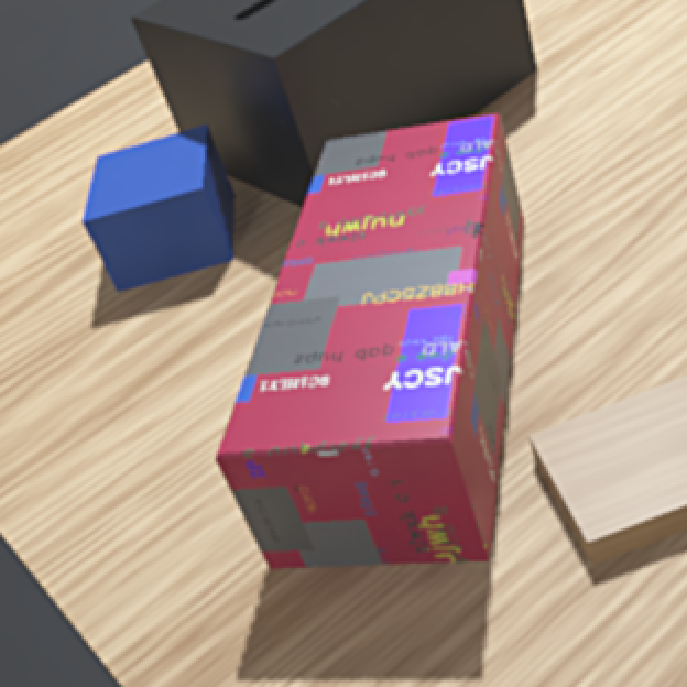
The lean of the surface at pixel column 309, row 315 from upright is 90°.
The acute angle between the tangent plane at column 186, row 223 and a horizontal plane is 90°.
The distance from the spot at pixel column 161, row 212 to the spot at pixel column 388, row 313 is 121mm.
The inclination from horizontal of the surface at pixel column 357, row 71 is 90°.
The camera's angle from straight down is 53°.
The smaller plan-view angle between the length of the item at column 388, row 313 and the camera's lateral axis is 79°.
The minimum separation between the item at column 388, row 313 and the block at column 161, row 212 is 43mm.
